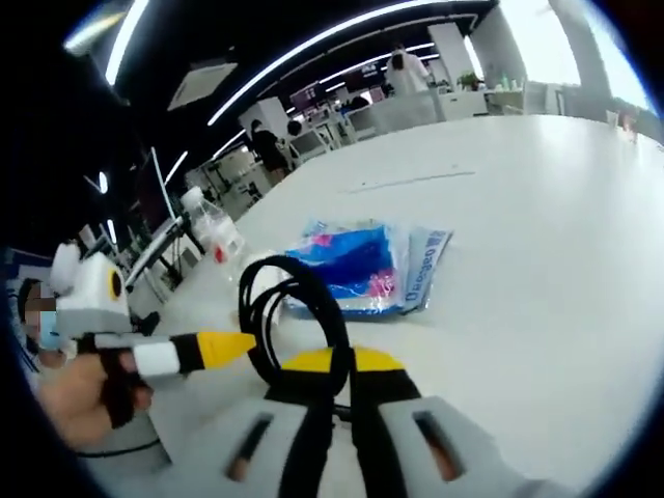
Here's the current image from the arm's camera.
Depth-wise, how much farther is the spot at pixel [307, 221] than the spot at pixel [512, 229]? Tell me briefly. 241 millimeters, approximately.
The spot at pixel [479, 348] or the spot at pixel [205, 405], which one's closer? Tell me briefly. Going with the spot at pixel [479, 348].
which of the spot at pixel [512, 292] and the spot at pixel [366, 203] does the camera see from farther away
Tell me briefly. Farther: the spot at pixel [366, 203]
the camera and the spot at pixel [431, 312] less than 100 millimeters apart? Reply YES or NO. NO
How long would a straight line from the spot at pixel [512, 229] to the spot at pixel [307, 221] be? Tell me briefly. Estimated: 358 millimeters.
